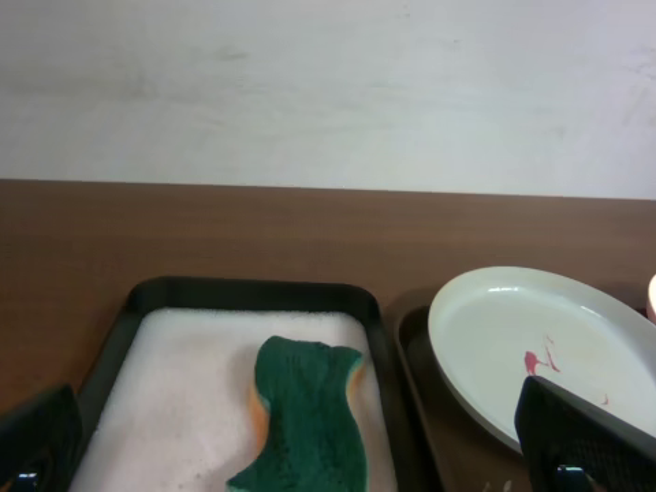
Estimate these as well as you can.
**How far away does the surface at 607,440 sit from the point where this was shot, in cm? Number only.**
7.2

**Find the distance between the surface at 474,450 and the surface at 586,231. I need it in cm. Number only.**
41.0

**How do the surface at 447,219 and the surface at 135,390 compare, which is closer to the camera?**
surface at 135,390

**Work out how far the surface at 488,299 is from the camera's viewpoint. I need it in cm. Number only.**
38.9

